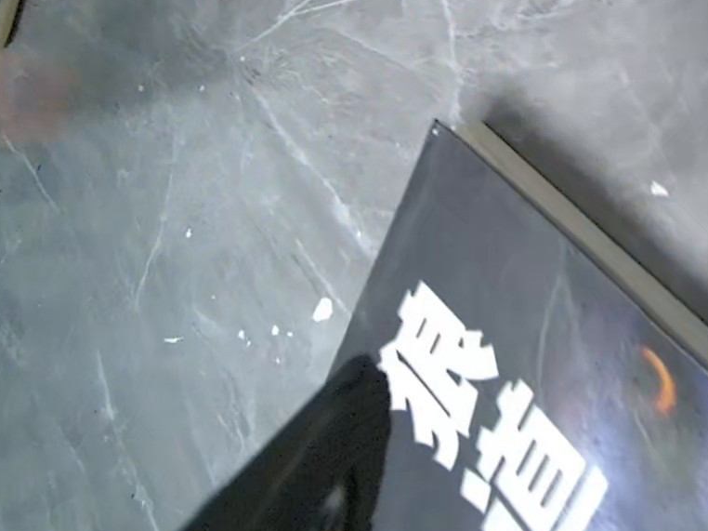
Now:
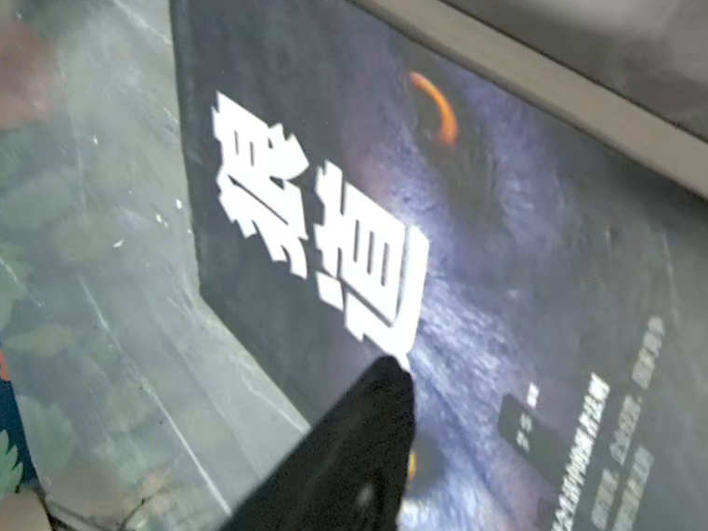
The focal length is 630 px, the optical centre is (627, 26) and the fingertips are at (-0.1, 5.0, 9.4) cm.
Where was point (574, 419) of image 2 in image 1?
out of view
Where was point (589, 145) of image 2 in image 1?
out of view
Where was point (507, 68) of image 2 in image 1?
out of view
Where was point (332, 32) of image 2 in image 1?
[576, 287]
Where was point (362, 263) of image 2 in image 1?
[525, 479]
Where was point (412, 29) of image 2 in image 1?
[653, 313]
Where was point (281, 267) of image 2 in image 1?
[424, 450]
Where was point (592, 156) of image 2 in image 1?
out of view
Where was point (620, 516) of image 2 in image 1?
out of view
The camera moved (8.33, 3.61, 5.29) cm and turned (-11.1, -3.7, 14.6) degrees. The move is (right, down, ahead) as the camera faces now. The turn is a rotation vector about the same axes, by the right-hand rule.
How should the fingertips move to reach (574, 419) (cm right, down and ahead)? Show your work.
Match in image 1: out of view, so can't triangulate
Depth ~ 13.7 cm
Right of the camera ~ -1.2 cm
Down from the camera ~ 8.1 cm
Offset = (right, down, depth) - fingertips = (-1.2, 8.1, 13.7) - (-0.1, 5.0, 9.4) = (-1.1, 3.1, 4.3) cm
Between the fingers? no
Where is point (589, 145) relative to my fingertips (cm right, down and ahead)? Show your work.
Match in image 1: out of view, so can't triangulate
Depth ~ 12.0 cm
Right of the camera ~ -0.7 cm
Down from the camera ~ 2.1 cm
Offset = (right, down, depth) - fingertips = (-0.7, 2.1, 12.0) - (-0.1, 5.0, 9.4) = (-0.6, -2.9, 2.6) cm
Between the fingers? no
